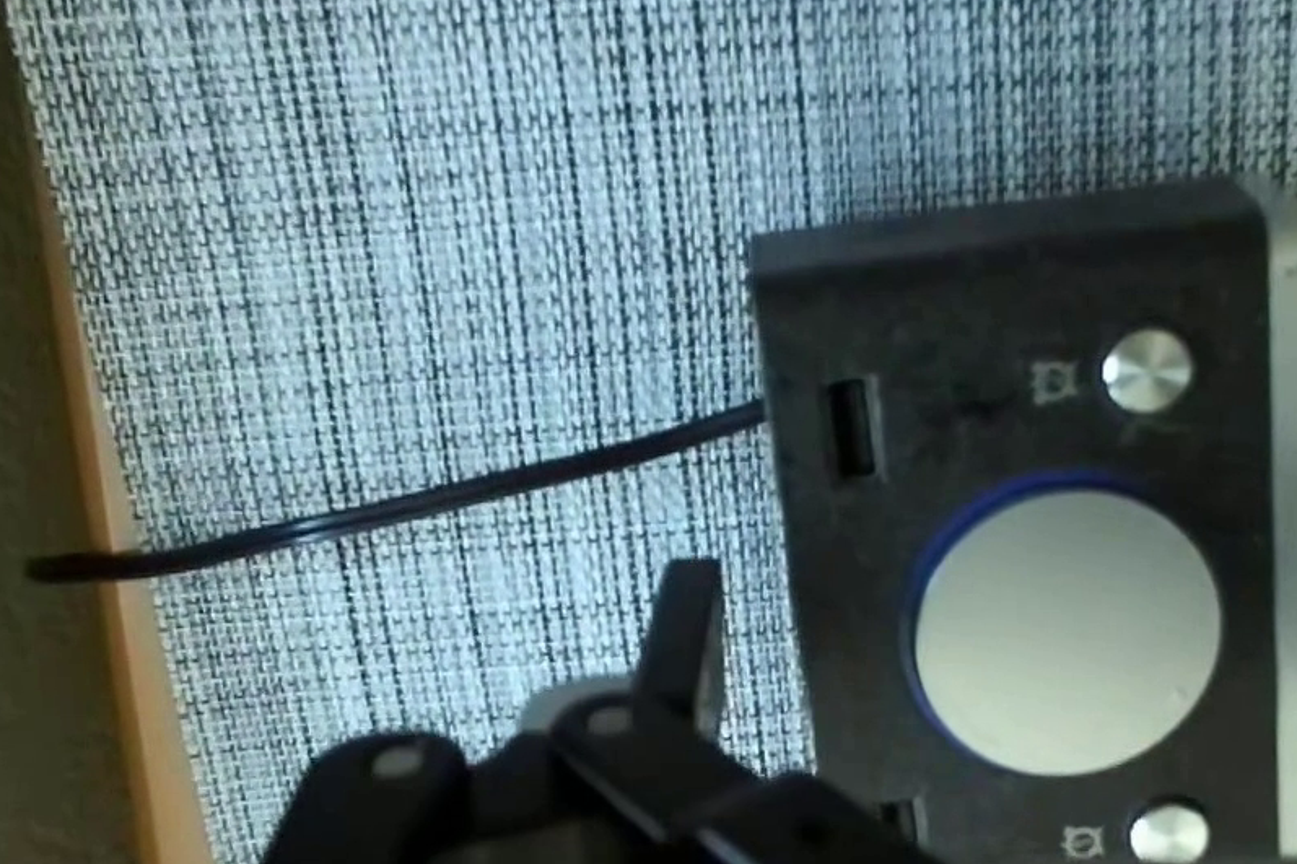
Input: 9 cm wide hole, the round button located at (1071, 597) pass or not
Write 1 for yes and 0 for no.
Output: 1
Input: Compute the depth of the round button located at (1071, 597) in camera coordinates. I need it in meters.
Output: 0.143 m
